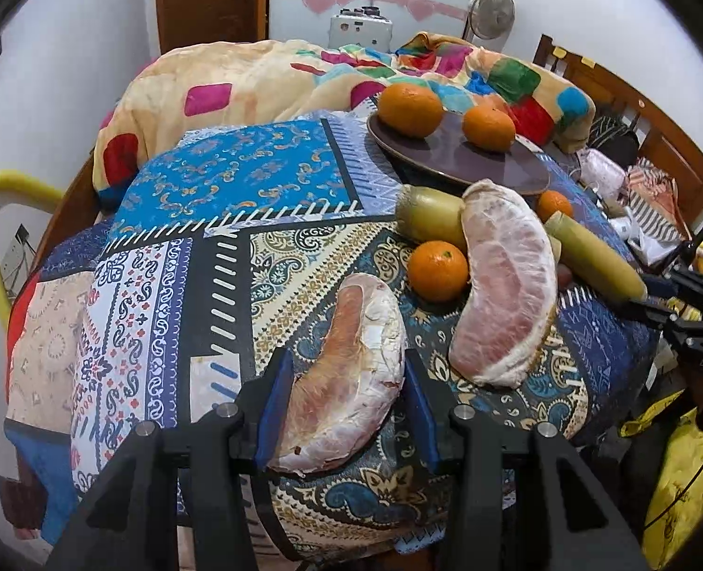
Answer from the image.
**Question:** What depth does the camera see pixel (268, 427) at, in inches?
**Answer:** 2.9in

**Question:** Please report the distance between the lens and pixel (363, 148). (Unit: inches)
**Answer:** 10.0in

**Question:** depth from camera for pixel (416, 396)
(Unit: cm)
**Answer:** 8.6cm

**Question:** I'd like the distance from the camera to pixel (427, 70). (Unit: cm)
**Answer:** 79.7cm

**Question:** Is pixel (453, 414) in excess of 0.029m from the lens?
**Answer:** yes

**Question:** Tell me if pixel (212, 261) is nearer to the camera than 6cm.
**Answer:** no

